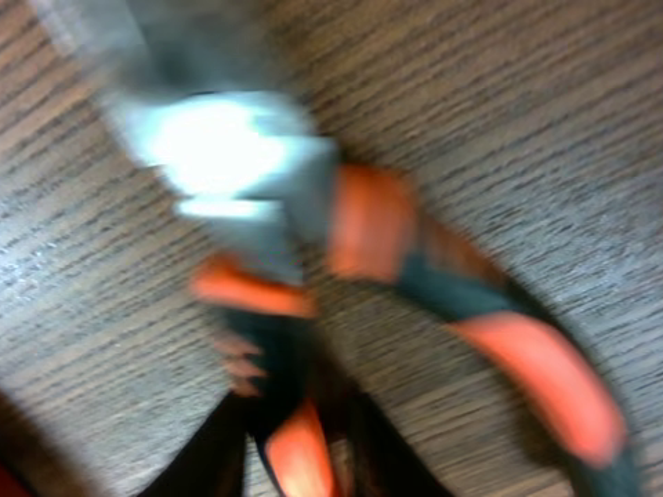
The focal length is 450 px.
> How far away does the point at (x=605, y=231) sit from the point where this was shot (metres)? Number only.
0.089
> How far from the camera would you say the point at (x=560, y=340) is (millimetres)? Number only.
91
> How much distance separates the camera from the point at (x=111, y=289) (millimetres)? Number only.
87
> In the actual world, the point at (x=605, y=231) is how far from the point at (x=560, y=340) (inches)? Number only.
0.9
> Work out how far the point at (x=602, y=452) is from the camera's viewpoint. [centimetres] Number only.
9.7
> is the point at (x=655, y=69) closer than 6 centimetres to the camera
no
